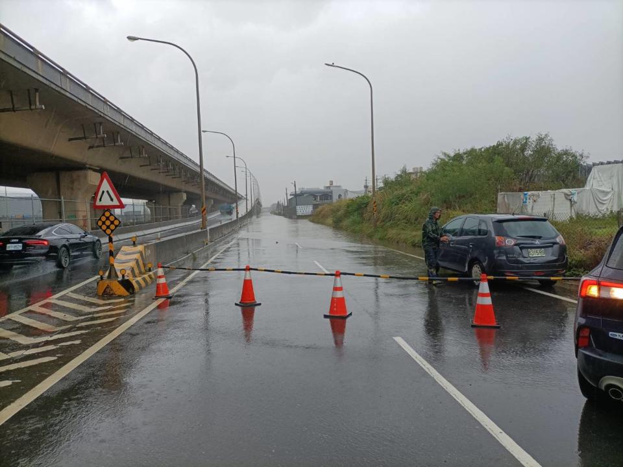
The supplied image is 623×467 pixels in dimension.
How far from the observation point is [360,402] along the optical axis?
4.29 m

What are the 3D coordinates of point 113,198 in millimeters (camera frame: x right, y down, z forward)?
(-4416, -790, 10555)

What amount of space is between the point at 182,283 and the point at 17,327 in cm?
457

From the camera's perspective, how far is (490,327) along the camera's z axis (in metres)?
6.94

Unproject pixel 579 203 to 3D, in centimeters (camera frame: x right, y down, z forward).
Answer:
(1295, -143, 2284)

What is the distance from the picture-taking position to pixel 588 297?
3842 millimetres

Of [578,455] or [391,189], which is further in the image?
[391,189]

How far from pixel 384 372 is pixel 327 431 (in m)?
1.50

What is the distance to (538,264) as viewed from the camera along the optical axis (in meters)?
9.30

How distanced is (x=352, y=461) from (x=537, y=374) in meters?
2.71

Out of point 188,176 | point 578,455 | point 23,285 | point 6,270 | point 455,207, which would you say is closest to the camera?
point 578,455

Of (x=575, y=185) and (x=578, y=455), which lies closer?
(x=578, y=455)

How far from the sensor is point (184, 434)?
3.72 meters

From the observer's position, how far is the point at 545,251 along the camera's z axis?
30.8 feet

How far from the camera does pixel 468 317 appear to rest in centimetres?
766

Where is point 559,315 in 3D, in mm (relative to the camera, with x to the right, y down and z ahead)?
(4018, 1332, 7664)

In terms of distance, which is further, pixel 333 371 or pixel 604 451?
pixel 333 371

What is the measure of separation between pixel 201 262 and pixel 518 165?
19.5 metres

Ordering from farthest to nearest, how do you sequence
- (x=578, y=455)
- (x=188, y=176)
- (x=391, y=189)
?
(x=188, y=176), (x=391, y=189), (x=578, y=455)

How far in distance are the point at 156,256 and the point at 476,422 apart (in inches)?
499

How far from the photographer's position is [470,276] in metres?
10.7

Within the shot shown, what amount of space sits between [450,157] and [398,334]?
27.9 metres

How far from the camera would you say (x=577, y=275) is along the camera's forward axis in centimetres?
1117
